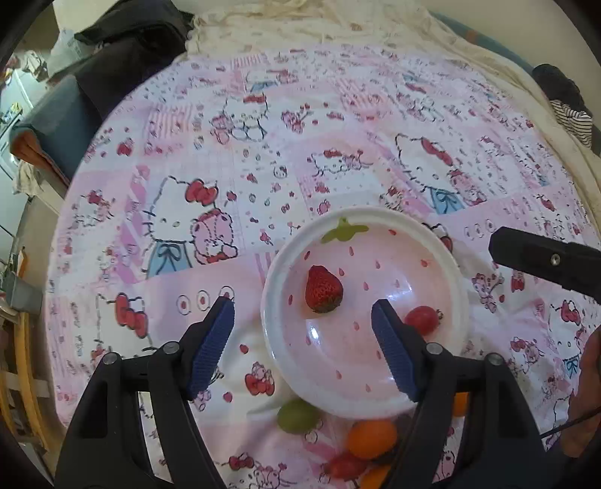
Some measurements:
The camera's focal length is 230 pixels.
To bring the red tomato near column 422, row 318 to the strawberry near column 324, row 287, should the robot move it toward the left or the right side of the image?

left

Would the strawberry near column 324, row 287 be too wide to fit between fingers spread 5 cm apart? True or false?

false

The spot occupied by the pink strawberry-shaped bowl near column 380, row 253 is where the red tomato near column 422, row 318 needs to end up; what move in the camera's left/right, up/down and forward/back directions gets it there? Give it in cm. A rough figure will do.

3 cm left, 6 cm up, 5 cm forward

